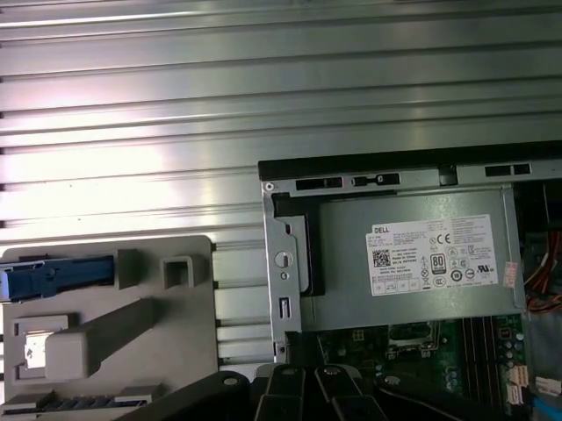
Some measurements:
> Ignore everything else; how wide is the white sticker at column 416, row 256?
4.1 cm
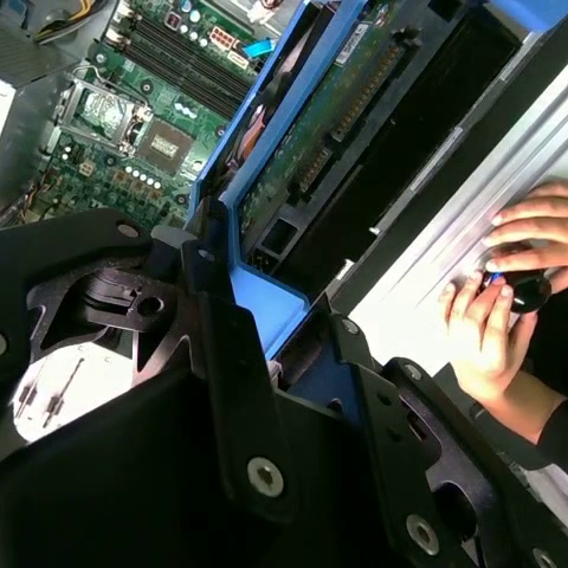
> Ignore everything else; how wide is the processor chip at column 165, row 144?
4.0 cm
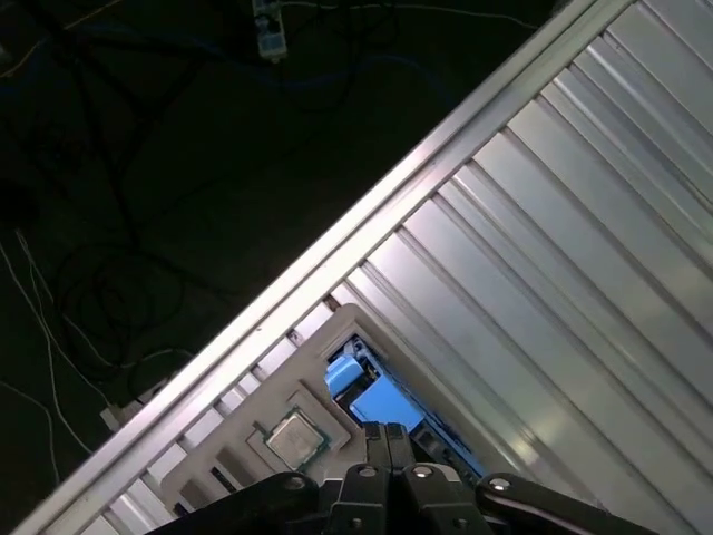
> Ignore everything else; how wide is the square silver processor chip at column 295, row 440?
3.5 cm
